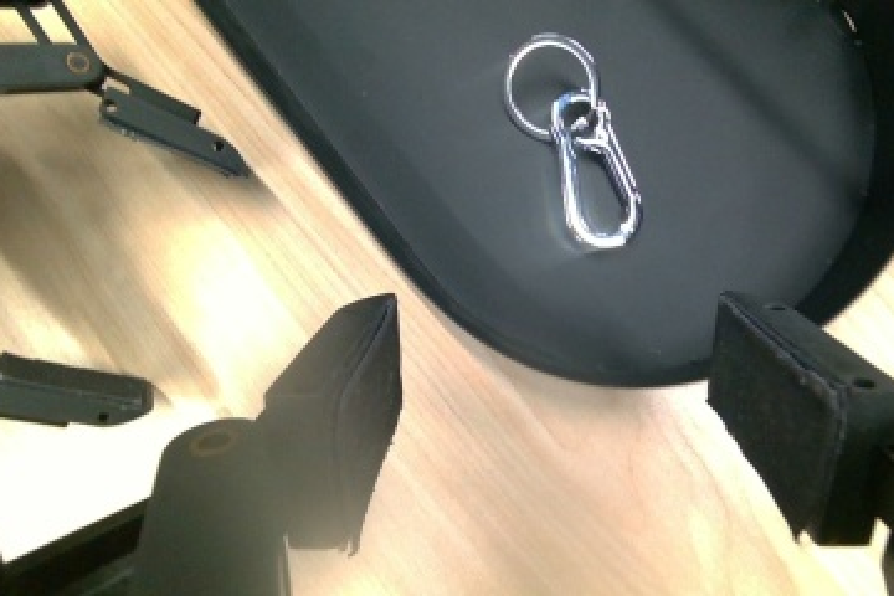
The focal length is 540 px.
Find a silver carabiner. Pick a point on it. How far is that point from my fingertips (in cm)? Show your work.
Where the fingertips would meet: pixel (553, 329), depth ≈ 11.2 cm
Silver carabiner: pixel (587, 135), depth ≈ 16.8 cm
Forward = object depth - fingertip depth = 16.8 - 11.2 = 5.6 cm
Right of the fingertips ≈ 1.5 cm
Down from the fingertips ≈ -5.7 cm
Straight-line distance = √(forward² + right² + down²) = √(5.6² + 1.5² + (-5.7)²) = 8.1 cm
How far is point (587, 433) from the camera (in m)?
0.17
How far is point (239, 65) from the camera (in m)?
0.18
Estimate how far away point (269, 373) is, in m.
0.18
